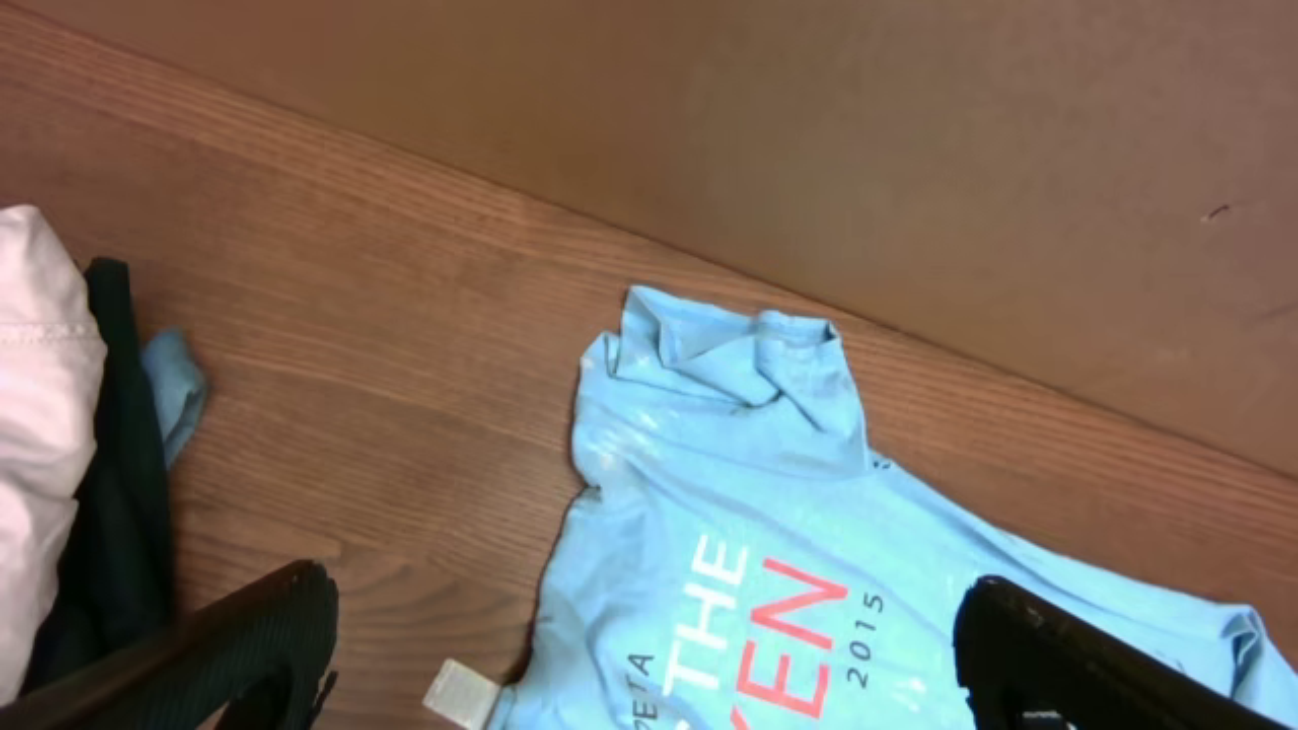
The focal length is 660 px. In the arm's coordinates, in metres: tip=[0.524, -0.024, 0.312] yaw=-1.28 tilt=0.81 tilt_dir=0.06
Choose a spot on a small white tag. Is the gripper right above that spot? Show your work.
Small white tag: at (461, 696)
Where the gripper would land: (522, 588)
Error right in the picture ≈ -0.030 m
Error up in the picture ≈ -0.057 m
Picture right, in the arm's axes = (cos(yaw), sin(yaw)) = (cos(-1.28), sin(-1.28)) = (0.287, -0.958)
Picture up, in the arm's axes = (-sin(yaw), cos(yaw)) = (0.958, 0.287)
Move = error right × picture right + error up × picture up = -0.030 × (0.287, -0.958) + (-0.057) × (0.958, 0.287) = (-0.063, 0.012) m
Target = tip + move = (0.524, -0.024) + (-0.063, 0.012) = (0.461, -0.012) m
Distance to move = √((-0.063)² + 0.012²) = 0.064 m
Lined up (within 0.02 m)? 0.064 ≥ 0.02, so no
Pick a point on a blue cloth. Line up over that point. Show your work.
Blue cloth: at (177, 382)
Where the gripper would land: (522, 588)
Error right in the picture ≈ -0.185 m
Error up in the picture ≈ 0.098 m
Picture right, in the arm's axes = (cos(yaw), sin(yaw)) = (cos(-1.28), sin(-1.28)) = (0.287, -0.958)
Picture up, in the arm's axes = (-sin(yaw), cos(yaw)) = (0.958, 0.287)
Move = error right × picture right + error up × picture up = -0.185 × (0.287, -0.958) + 0.098 × (0.958, 0.287) = (0.041, 0.205) m
Target = tip + move = (0.524, -0.024) + (0.041, 0.205) = (0.565, 0.181) m
Distance to move = √(0.041² + 0.205²) = 0.209 m
Lined up already (within 0.02 m)? 0.209 ≥ 0.02, so no
